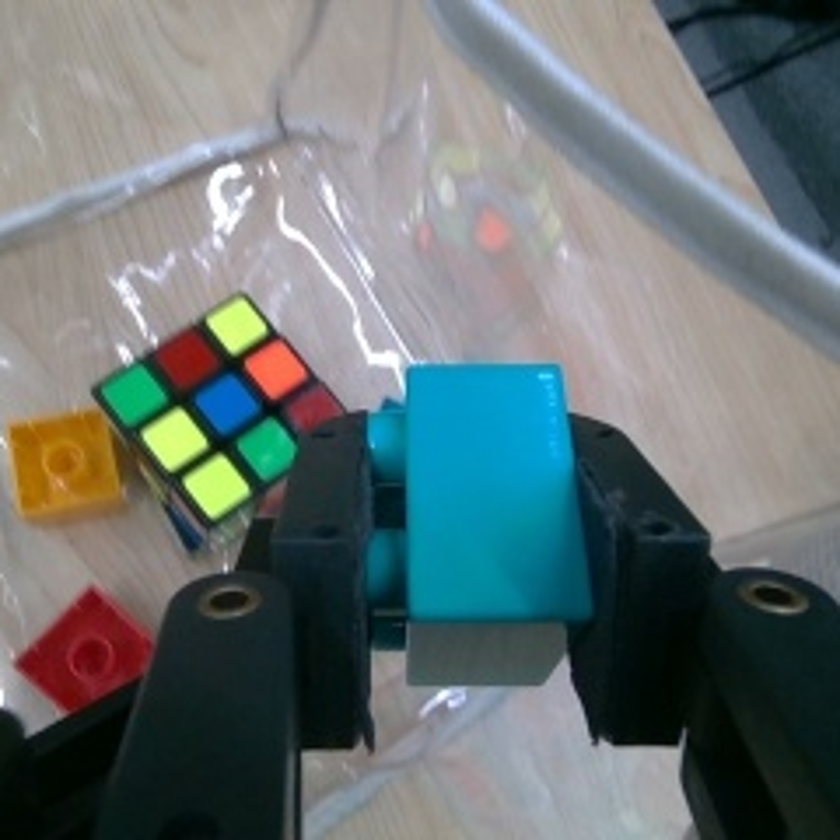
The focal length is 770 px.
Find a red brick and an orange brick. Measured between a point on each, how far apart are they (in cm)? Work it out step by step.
Red brick: at (85, 645), depth: about 23.1 cm
Orange brick: at (64, 467), depth: about 24.9 cm
Gap across the image: about 5.5 cm
Depth gap = 24.9 - 23.1 = 1.8 cm
Total distance = sqrt(gap across the image^2 + depth gap^2) = sqrt(5.5^2 + 1.8^2) = 5.8 cm
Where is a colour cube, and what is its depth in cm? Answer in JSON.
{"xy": [211, 418], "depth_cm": 22.3}
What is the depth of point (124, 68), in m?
0.322
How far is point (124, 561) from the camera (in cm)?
26.0
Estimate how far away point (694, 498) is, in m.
0.315
